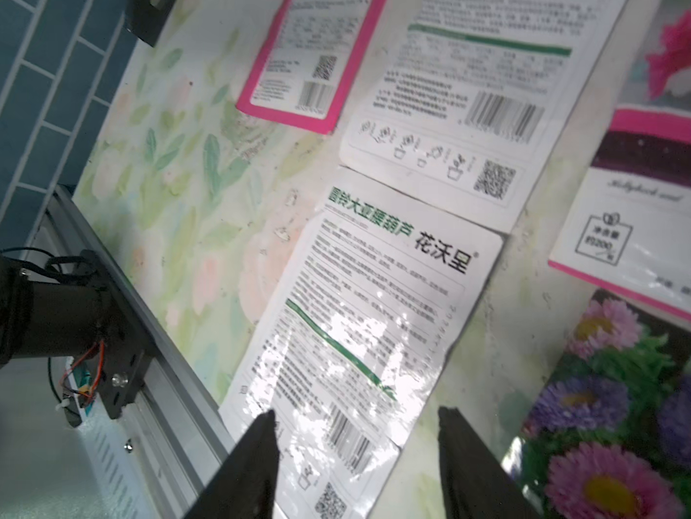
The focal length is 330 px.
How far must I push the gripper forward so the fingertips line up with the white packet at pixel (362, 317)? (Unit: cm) 8.3 centimeters
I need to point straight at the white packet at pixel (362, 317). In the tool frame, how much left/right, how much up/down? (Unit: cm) right by 0.6 centimeters and down by 3.2 centimeters
